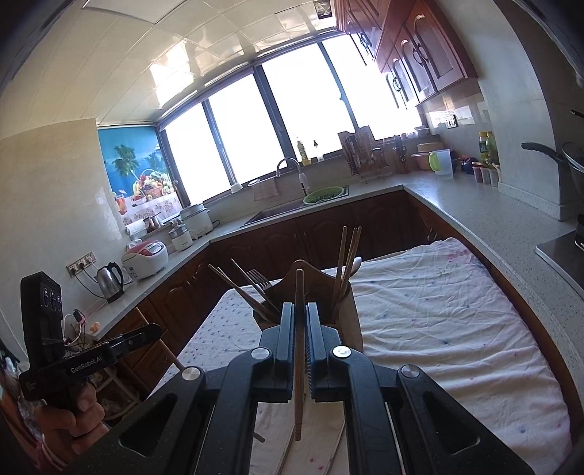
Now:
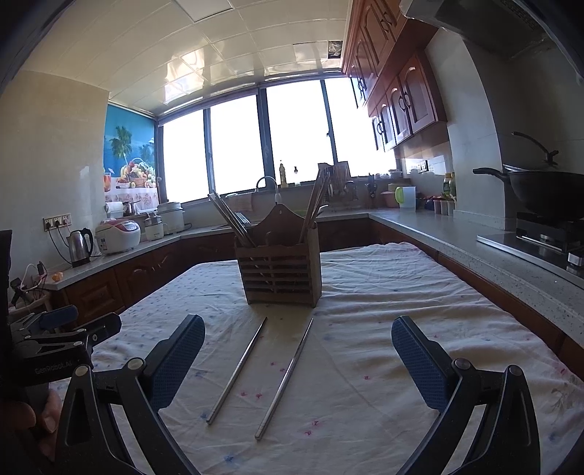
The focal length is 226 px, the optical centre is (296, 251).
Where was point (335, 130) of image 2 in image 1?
[348, 92]
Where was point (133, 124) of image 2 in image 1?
[133, 138]
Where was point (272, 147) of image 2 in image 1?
[285, 125]
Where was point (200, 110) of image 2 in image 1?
[198, 104]
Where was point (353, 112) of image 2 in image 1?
[362, 70]
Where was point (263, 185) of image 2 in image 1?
[284, 165]
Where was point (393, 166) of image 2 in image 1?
[419, 123]
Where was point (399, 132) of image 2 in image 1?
[420, 89]
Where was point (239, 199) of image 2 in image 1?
[263, 186]
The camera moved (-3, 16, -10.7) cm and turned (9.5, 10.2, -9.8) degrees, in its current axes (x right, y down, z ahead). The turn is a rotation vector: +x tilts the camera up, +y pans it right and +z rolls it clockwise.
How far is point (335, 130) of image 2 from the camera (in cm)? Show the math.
In image 1: (348, 92)
Lens distortion: too large to triangulate
Depth by eye ≈ 201.7 cm
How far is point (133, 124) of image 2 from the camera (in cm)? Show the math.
In image 1: (133, 138)
Lens distortion: too large to triangulate
Depth by eye ≈ 166.7 cm
